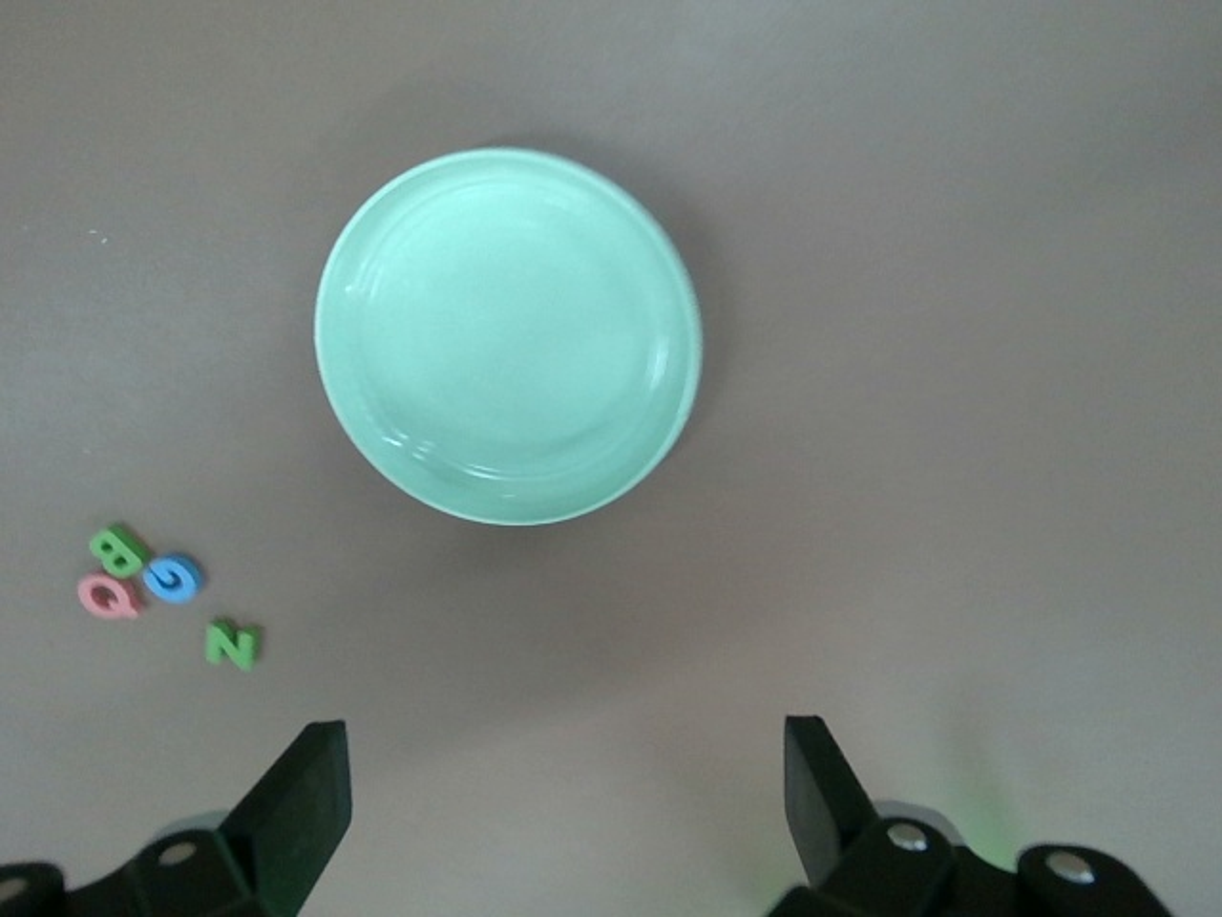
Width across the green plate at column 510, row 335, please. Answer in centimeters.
Just about 19.9 cm.

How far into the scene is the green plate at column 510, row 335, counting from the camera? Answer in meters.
Roughly 0.401 m.

